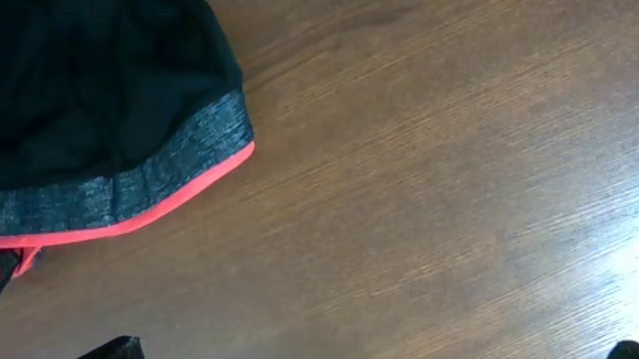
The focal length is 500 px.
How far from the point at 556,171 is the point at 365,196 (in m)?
0.140

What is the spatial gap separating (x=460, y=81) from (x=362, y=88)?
7.1 cm

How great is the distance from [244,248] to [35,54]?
0.209m

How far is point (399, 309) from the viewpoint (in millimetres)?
378

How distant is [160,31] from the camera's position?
14.51 inches

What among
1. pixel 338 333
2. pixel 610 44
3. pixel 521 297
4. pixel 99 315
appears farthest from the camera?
pixel 99 315

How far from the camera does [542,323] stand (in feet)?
1.165

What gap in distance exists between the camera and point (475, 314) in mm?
365

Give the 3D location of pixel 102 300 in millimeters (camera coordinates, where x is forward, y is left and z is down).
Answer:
(431, 179, 101)

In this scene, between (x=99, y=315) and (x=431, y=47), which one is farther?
(x=99, y=315)

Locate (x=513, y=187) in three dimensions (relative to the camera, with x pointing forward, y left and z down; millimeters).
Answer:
(348, -142, 6)

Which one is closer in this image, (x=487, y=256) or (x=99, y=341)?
(x=487, y=256)

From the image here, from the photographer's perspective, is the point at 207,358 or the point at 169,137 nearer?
the point at 169,137

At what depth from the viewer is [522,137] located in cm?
34.3

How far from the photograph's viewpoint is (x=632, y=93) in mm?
323

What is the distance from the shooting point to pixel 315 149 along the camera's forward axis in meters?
0.377

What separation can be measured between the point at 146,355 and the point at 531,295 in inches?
12.49

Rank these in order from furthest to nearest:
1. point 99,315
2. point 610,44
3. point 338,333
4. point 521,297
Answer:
point 99,315 → point 338,333 → point 521,297 → point 610,44

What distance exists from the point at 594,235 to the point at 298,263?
0.731ft

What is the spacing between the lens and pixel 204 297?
0.411 meters

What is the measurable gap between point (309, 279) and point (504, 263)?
0.150 metres

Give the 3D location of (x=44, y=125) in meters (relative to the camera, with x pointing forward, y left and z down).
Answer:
(0.389, 0.202, -0.040)

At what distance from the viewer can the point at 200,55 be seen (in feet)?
1.173
